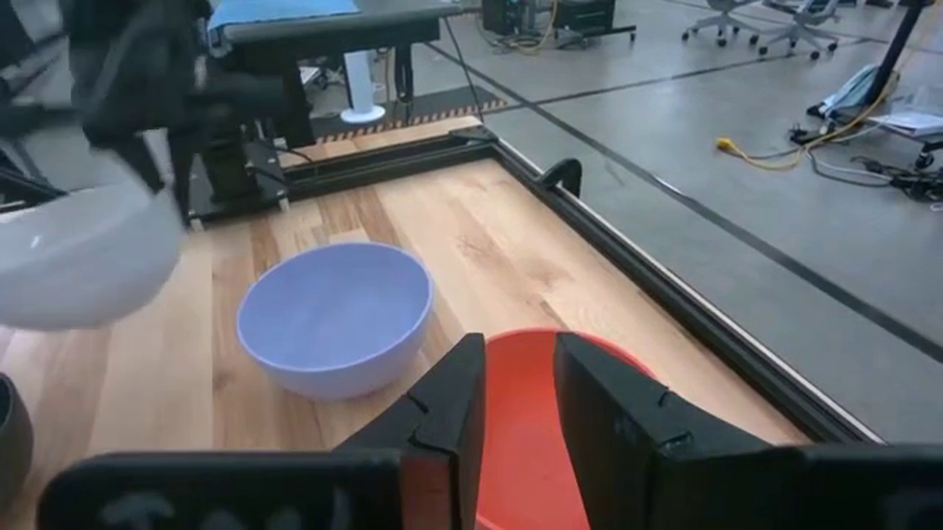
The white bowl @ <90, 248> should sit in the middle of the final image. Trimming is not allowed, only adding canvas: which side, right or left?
left
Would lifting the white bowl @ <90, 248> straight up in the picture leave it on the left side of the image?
yes
